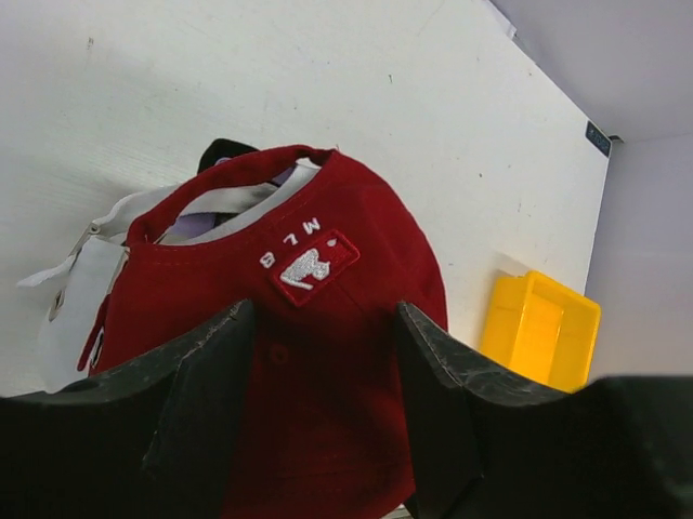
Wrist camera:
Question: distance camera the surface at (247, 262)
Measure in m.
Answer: around 0.16 m

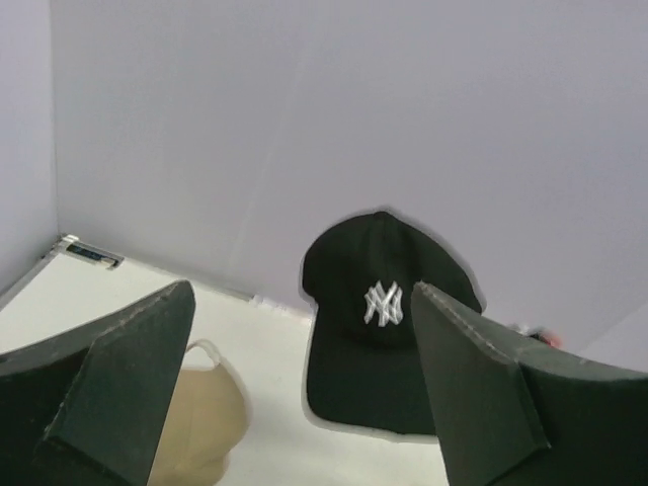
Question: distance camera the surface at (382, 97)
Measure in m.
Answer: around 0.64 m

